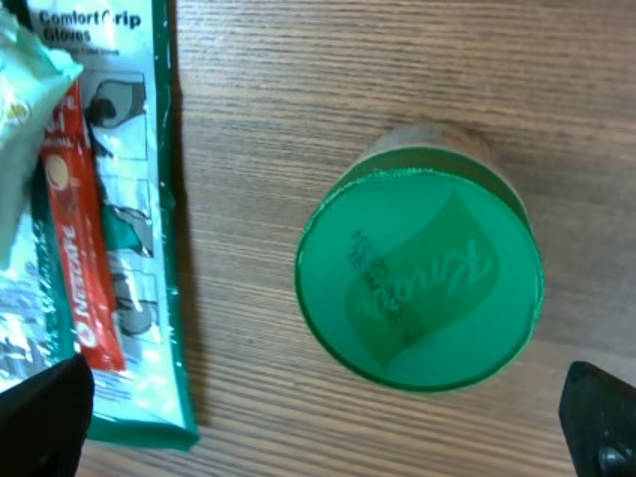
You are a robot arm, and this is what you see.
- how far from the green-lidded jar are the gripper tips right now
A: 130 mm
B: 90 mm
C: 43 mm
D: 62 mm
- C
